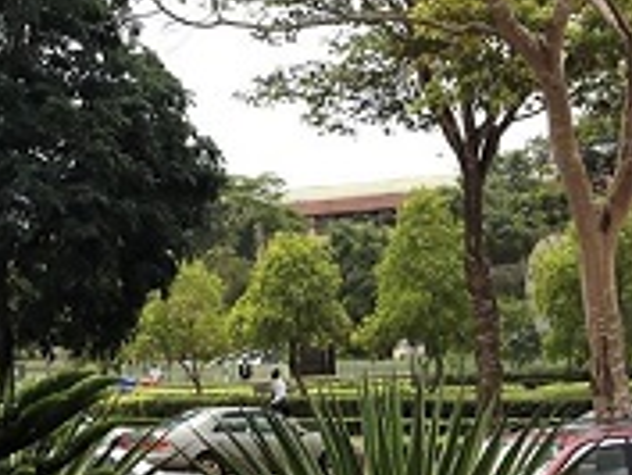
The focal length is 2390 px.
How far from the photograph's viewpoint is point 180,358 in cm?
7043

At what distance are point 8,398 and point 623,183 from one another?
1294 centimetres

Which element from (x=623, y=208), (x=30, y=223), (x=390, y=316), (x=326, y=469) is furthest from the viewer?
(x=390, y=316)

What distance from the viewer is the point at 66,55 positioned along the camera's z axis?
47.3 metres

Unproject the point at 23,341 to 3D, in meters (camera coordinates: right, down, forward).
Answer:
(-6.07, 2.15, 49.32)

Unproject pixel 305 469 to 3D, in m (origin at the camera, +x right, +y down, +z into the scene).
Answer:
(-0.05, 1.18, 12.14)

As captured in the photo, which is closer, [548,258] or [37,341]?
[37,341]

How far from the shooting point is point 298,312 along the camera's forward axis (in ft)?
200

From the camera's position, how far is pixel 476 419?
12.2m

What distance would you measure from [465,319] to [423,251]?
6.00ft

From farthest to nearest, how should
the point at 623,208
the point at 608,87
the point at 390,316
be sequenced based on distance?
1. the point at 390,316
2. the point at 608,87
3. the point at 623,208

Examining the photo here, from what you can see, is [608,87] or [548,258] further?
[548,258]

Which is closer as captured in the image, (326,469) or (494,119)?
(326,469)

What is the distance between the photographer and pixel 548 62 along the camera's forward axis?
2496cm

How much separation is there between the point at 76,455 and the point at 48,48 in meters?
33.7

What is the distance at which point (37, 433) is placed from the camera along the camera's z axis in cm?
1350

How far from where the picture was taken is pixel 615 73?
36.8m

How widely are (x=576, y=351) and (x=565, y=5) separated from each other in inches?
1364

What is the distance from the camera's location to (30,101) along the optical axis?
46177 mm

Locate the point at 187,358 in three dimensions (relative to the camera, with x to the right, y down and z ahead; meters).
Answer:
(-3.85, 3.65, 71.63)

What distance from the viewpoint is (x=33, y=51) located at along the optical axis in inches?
1845

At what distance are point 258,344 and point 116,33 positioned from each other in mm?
16422

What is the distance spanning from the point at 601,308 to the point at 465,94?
931 cm
